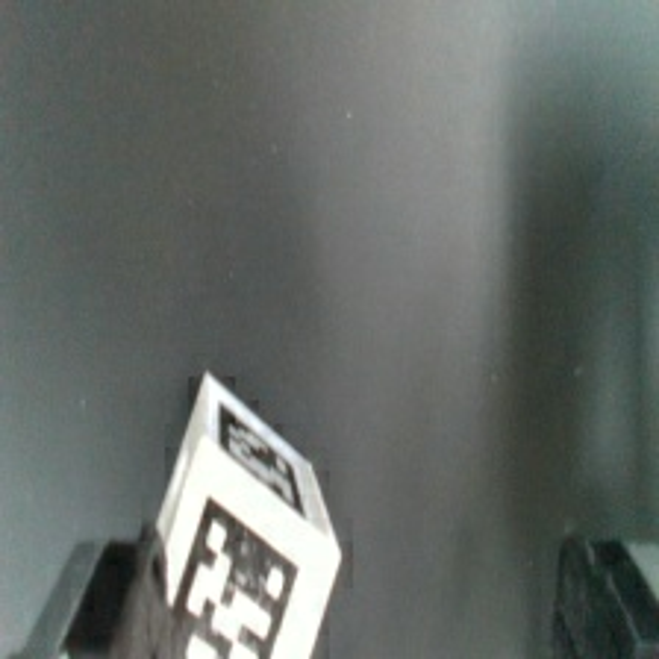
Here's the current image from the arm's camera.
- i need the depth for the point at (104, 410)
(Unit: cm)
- 10.8 centimeters
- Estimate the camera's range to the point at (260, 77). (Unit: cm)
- 11.0 centimeters
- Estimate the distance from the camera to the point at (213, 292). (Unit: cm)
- 11.1 centimeters
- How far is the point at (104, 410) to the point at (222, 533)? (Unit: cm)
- 4.0 centimeters
